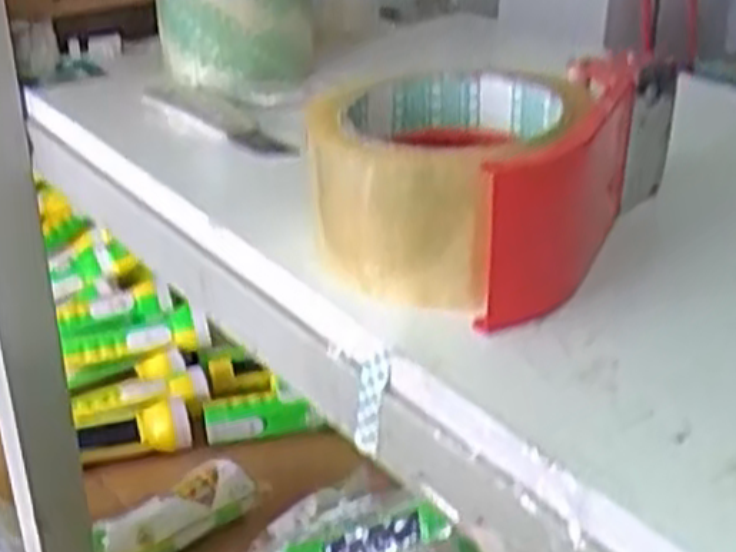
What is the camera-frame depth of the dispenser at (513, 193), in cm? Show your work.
Edges: (305, 147), (668, 147)
True span across the line of sight ~ 13.3 cm
Apparent span = 668 - 305 = 363 px
Focal length ~ 1090 px
Depth = focal length * true span / apparent span = 1090 * 13.3 / 363 = 39.9 cm
